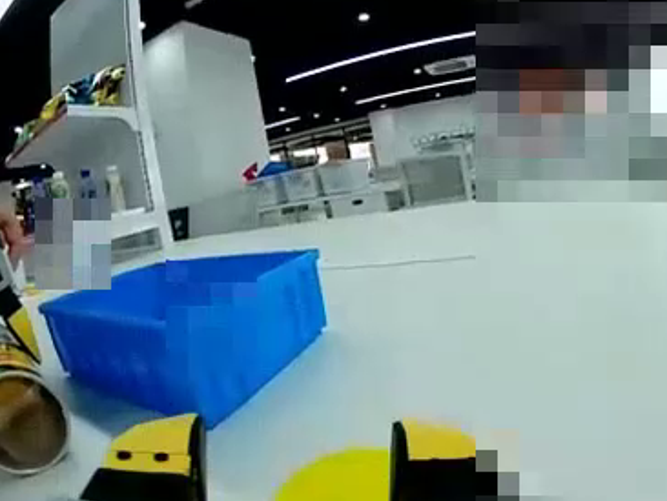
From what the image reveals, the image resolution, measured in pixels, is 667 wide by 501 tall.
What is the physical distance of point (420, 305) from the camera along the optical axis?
1.183 ft

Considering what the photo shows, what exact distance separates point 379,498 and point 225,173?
9.797 ft

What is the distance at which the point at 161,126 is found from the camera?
279.5cm

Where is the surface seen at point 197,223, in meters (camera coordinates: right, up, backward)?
(-0.873, 0.174, -2.373)

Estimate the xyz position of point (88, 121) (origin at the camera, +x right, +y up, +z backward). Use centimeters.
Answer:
(-80.5, 42.7, -103.3)

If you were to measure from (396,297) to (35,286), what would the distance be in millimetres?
936

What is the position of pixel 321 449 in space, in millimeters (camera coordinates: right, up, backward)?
(-5, -103, -181)

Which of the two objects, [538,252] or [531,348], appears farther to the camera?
[538,252]

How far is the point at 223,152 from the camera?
2913 mm

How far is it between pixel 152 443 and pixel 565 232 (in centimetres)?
58.6

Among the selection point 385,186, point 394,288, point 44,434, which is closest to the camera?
point 44,434

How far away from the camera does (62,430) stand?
0.177 m

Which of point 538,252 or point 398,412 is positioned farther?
point 538,252

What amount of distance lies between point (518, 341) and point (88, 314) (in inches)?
11.96

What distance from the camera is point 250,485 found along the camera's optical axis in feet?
0.517

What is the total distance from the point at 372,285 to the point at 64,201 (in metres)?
1.075

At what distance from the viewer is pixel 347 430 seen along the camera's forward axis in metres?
0.195

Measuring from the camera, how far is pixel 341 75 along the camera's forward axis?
4.668 meters

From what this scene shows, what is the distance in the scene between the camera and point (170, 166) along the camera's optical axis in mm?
2795

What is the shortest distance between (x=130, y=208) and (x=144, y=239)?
210 mm

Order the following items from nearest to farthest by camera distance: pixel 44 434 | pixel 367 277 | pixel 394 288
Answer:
1. pixel 44 434
2. pixel 394 288
3. pixel 367 277

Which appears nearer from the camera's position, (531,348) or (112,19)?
(531,348)

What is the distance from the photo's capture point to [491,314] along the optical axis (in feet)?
1.000
